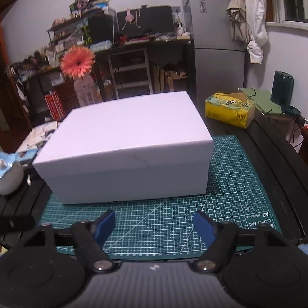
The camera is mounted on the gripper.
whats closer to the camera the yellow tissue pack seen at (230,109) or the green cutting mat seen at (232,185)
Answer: the green cutting mat
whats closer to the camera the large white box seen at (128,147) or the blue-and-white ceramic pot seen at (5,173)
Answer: the large white box
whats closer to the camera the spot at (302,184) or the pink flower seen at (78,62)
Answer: the spot at (302,184)
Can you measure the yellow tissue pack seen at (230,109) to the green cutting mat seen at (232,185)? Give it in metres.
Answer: about 0.242 m
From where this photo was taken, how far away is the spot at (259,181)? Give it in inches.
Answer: about 11.7 in
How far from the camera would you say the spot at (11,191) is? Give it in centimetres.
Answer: about 35.0 cm
